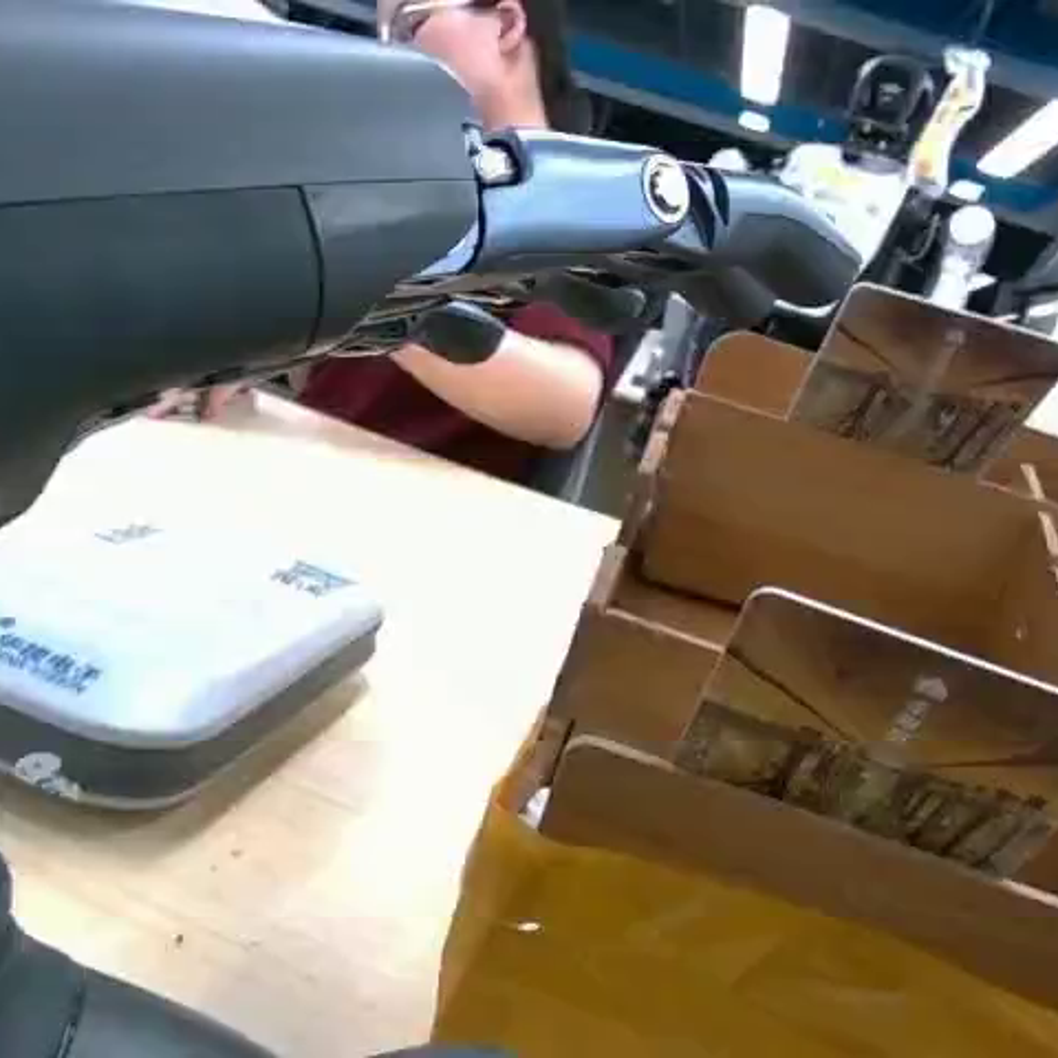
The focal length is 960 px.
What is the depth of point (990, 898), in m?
0.136
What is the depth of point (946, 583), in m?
0.241
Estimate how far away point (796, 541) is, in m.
0.240
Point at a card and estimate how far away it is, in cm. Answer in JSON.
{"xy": [926, 384], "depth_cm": 21.9}
